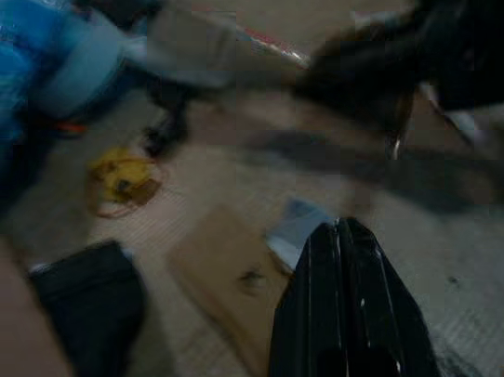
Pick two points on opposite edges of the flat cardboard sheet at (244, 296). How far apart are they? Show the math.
True size ~ 3.9 cm
Opposite edges: (212, 321), (281, 269)
Apparent size = sqrt((281 - 212)**2 + (321 - 269)**2) = 86 px
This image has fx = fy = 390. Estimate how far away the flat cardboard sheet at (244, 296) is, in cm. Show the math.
Distance = focal length * true size / apparent size = 390 * 3.9 / 86 = 17.7 cm
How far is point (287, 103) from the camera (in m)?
0.26
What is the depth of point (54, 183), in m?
0.24
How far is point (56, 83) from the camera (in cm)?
23.9
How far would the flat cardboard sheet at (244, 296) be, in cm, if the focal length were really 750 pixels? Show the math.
Distance = focal length * true size / apparent size = 750 * 3.9 / 86 = 34.0 cm
